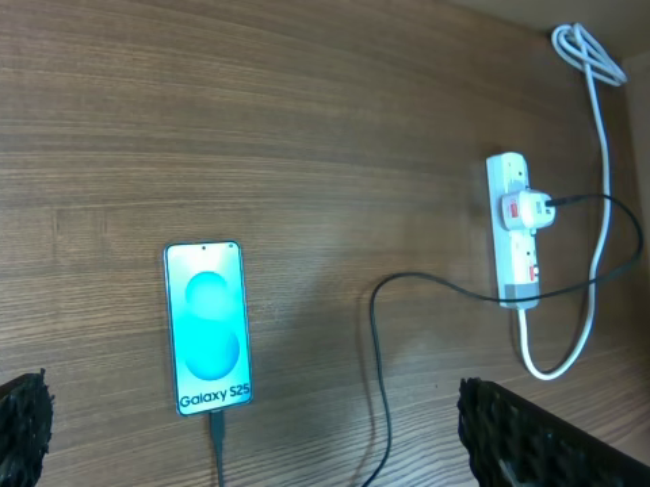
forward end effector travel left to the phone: 0.250 metres
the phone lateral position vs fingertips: left 0.050 metres
